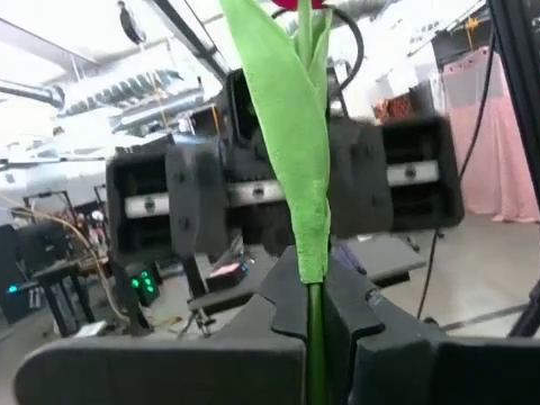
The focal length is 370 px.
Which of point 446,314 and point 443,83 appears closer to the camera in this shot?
point 446,314

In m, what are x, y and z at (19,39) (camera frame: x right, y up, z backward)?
(-2.306, 1.498, -3.342)

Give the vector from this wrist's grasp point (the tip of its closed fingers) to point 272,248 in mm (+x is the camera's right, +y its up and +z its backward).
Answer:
(-9, -5, -93)

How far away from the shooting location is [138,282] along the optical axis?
4.802 meters

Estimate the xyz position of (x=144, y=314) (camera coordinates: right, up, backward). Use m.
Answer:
(-1.457, -1.301, -4.210)

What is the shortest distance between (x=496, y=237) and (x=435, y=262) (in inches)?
27.43

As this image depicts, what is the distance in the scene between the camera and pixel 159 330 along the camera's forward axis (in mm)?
3873

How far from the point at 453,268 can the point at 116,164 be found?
11.553ft

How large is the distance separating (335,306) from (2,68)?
4.672 m

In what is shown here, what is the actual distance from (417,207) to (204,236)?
0.115 meters

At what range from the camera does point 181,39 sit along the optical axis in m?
2.585

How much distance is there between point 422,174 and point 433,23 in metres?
5.858

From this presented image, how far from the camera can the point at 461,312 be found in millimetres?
2504

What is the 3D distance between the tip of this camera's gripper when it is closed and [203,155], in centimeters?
9.8

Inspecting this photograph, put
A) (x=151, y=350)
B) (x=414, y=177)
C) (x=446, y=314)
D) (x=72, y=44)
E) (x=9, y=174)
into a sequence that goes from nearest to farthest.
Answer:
1. (x=151, y=350)
2. (x=414, y=177)
3. (x=446, y=314)
4. (x=72, y=44)
5. (x=9, y=174)

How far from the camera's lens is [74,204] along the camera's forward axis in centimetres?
527.9

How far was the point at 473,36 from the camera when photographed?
16.762 ft

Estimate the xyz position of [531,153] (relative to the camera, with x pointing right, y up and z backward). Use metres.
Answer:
(0.371, 0.069, -0.512)

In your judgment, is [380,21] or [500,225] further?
[380,21]

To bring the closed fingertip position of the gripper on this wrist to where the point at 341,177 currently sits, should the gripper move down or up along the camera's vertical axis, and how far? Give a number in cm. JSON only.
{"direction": "up", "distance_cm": 3.2}

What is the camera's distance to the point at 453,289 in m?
2.837

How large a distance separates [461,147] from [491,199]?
67.2cm

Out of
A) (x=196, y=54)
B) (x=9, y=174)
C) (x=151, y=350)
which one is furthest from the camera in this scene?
(x=9, y=174)

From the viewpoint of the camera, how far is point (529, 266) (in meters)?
2.811

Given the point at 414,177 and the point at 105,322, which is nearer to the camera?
the point at 414,177

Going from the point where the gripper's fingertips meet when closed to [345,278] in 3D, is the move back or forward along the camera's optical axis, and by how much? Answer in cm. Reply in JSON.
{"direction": "back", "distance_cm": 2.8}

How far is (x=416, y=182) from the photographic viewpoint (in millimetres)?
194
